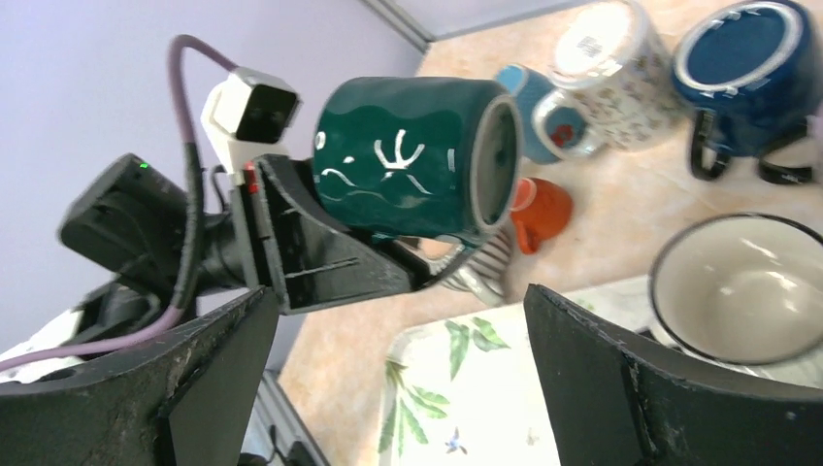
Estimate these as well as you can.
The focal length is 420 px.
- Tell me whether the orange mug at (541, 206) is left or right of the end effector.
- Right, no doubt.
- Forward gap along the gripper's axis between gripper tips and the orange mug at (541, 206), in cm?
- Approx. 21.7 centimeters.
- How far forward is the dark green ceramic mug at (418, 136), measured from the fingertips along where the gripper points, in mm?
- About 74 millimeters, forward only.
